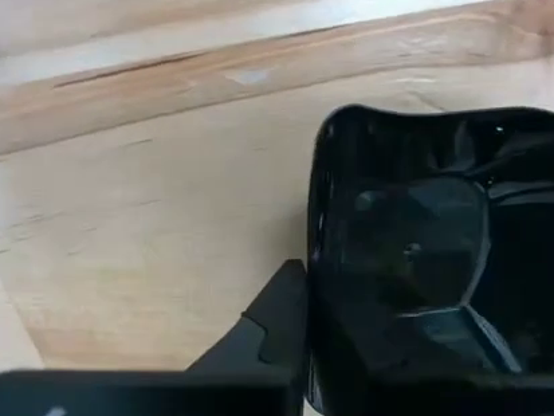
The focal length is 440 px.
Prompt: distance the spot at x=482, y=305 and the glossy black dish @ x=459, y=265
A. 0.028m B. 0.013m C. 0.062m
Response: B

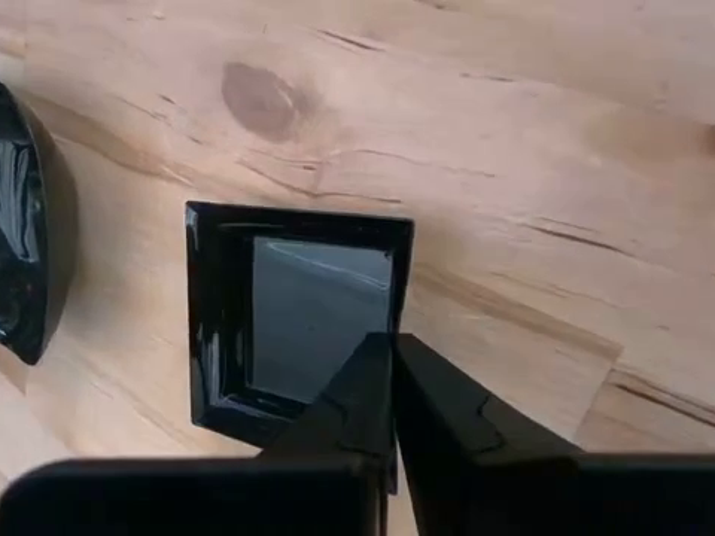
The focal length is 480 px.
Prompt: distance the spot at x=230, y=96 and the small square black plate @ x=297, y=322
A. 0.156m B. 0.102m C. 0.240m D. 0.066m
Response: D

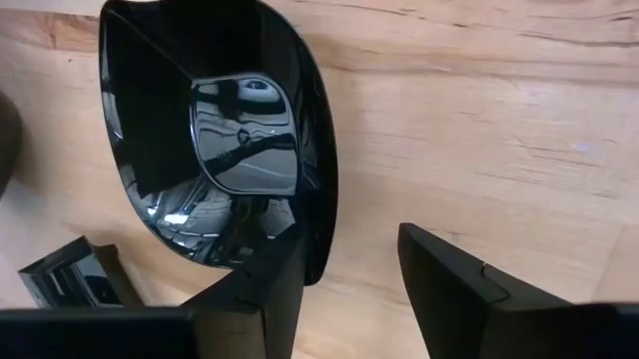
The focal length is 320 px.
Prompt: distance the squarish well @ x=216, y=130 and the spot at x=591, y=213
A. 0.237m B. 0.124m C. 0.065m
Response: B

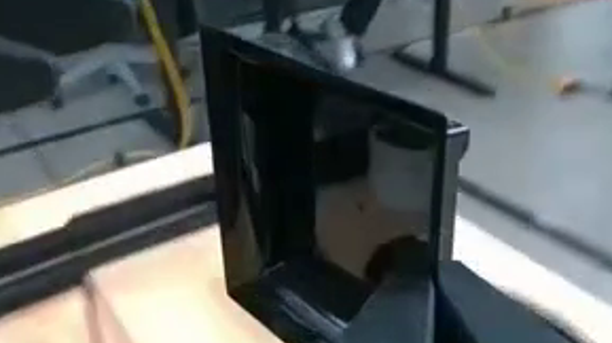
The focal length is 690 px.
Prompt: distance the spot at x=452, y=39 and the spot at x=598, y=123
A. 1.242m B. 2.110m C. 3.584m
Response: A

